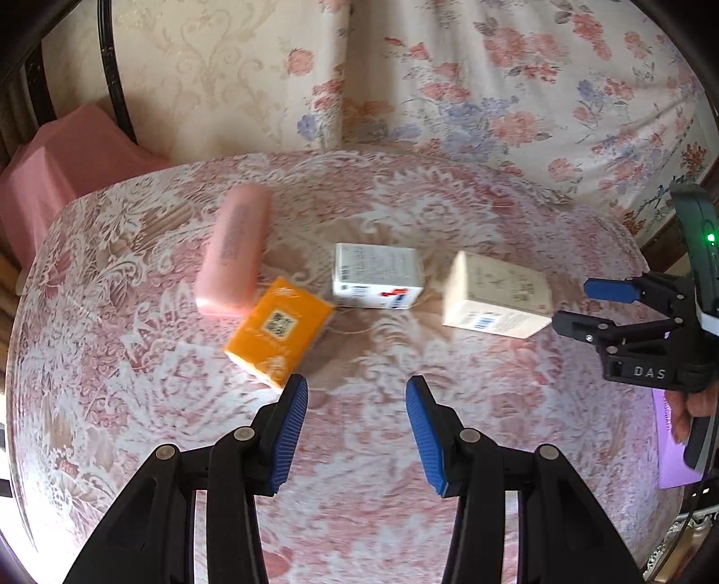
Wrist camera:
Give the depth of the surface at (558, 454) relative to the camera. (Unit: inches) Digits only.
2.3
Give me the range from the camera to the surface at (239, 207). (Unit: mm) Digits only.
233
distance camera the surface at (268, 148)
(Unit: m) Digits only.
0.606
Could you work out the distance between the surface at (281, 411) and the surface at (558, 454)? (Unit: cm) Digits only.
9.1
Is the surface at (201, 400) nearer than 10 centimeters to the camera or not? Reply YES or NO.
NO
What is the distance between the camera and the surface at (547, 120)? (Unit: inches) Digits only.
16.8
